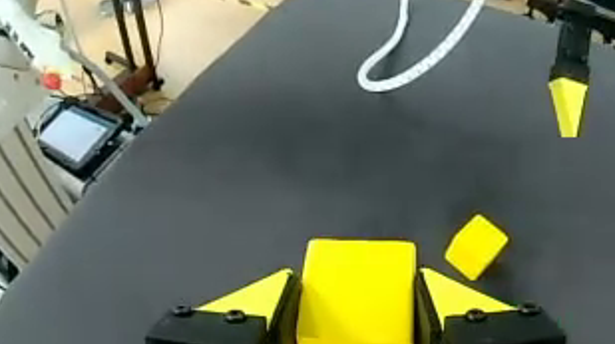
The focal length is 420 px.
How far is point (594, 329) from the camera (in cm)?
26.2
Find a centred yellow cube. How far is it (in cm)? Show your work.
Location: (480, 241)
Edges: (456, 269), (494, 225)
Size in pixels = √((494 - 456)² + (269 - 225)²) = 58 px
True size ≈ 4.2 cm
Depth = focal length · true size / size in pixels = 420 · 4.2 / 58 = 30.4 cm
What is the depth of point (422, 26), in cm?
54.8
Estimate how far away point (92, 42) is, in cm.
174.1
